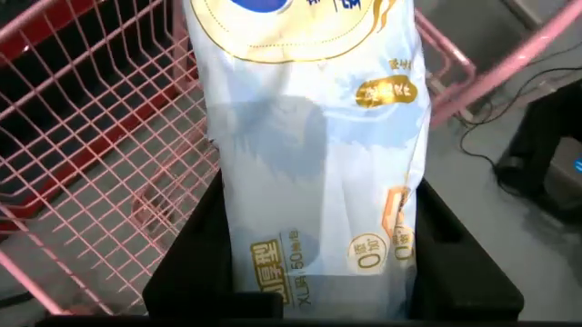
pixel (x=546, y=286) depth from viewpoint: 116.6 cm.
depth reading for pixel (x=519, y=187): 117.8 cm.
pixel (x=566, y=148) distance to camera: 104.8 cm.
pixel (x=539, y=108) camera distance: 129.8 cm.
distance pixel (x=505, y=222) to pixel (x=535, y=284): 25.4 cm.
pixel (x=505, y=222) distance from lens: 120.3 cm.
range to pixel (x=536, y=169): 107.8 cm.
